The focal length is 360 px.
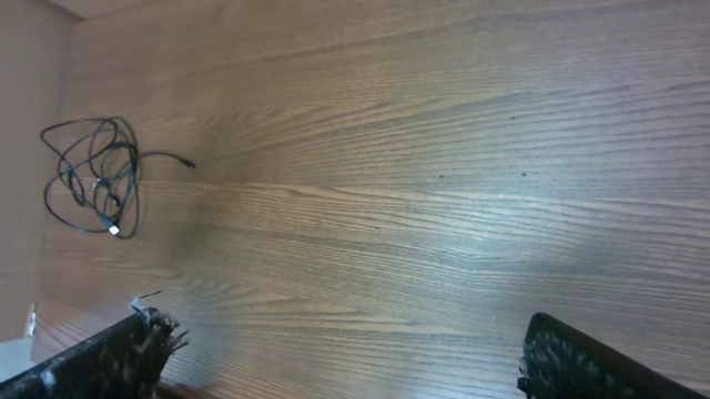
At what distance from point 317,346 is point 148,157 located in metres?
0.497

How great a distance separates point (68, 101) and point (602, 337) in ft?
3.680

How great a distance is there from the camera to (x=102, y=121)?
2.572 ft

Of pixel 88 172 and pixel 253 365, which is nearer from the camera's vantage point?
pixel 253 365

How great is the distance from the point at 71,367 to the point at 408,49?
19.47 inches

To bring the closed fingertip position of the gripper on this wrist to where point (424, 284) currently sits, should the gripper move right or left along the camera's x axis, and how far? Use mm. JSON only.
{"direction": "right", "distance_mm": 90}

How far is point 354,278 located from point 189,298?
1.051 feet

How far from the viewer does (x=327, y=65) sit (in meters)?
0.537

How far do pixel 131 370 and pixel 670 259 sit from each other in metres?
0.446

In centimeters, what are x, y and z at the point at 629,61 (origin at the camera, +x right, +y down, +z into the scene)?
(29.1, -14.3, 37.3)

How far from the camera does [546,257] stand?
391 millimetres

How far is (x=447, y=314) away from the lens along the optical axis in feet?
1.415

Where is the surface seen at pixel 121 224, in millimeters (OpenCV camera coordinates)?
(-466, 54, 722)

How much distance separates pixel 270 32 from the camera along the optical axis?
0.593 meters

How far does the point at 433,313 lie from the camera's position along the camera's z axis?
0.439 m

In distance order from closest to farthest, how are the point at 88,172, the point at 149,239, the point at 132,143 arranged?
the point at 149,239 < the point at 132,143 < the point at 88,172

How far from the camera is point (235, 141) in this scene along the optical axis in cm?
60.5

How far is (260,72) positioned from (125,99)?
1.182ft

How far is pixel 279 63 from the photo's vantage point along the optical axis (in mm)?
579

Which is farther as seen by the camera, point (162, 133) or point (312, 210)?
point (162, 133)

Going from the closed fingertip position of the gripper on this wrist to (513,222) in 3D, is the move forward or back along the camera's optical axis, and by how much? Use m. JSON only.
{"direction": "forward", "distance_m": 0.314}

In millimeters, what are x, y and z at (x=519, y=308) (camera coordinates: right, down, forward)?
(187, 124, 398)

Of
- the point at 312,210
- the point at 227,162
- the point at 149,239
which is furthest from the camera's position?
the point at 149,239

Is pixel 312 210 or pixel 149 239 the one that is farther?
pixel 149 239

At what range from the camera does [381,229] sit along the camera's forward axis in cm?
47.8

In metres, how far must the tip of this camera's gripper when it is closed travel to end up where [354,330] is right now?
0.413

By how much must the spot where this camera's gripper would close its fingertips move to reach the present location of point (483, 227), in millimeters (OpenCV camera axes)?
(154, 1, 328)
